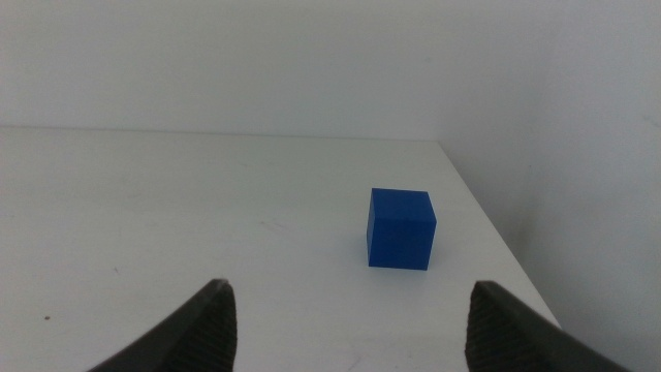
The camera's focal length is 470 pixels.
[request] From the jaws, how far left or right is the blue cube? Use a full sentence.
[reply] Taken left-right from the claw, the blue cube is located 0.049 m to the right.
[request] how far forward along the gripper's pointing direction is the blue cube relative to the finger tips
Use a full sentence.
[reply] Depth-wise, along the approach, the blue cube lies in front of the fingers by 0.237 m.
